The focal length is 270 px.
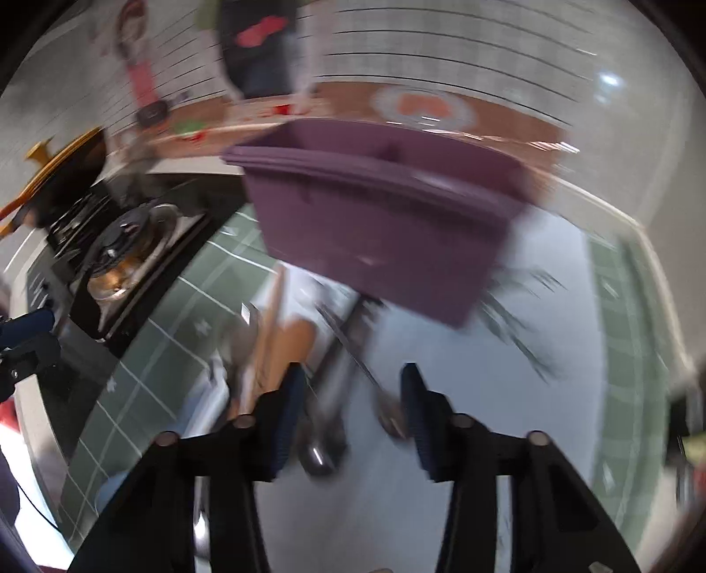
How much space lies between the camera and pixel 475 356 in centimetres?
17.2

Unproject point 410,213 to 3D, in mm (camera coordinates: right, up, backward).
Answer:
(30, 44, -132)

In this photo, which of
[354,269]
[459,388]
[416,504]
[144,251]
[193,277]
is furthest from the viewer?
[144,251]

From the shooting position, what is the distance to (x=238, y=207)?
0.286m

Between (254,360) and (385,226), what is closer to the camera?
(385,226)

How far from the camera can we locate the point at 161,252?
9.62 inches

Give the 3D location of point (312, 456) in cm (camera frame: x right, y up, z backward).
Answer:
(-2.4, -9.4, -14.2)

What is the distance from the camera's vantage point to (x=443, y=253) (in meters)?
0.143

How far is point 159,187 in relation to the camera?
0.373m

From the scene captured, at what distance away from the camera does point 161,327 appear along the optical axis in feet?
0.625

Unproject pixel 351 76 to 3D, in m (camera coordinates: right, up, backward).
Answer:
(-0.001, 0.269, -0.246)

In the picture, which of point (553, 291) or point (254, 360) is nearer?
point (254, 360)

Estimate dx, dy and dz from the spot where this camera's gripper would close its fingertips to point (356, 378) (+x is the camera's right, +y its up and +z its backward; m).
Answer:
(0.002, -0.015, -0.041)

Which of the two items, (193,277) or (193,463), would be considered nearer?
(193,463)

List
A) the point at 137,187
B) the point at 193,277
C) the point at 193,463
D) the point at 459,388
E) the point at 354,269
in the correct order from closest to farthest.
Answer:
the point at 193,463 → the point at 459,388 → the point at 354,269 → the point at 193,277 → the point at 137,187

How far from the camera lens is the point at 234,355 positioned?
184mm

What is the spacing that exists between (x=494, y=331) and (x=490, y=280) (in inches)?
2.25

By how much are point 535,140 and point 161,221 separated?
0.464 m

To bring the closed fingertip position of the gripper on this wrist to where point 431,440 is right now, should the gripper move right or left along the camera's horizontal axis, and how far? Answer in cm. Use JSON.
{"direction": "right", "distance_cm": 2.3}

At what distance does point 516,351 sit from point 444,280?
0.081m

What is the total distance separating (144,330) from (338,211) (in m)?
0.195

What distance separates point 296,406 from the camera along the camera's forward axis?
0.314 ft

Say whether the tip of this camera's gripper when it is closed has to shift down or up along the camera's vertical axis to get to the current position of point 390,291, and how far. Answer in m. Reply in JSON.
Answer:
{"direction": "up", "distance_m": 0.042}

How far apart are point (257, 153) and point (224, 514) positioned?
0.176 metres

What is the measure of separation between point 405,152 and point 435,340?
0.138 meters

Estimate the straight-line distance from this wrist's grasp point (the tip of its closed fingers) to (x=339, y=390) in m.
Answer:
0.044

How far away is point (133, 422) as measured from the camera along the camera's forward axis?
14.6cm
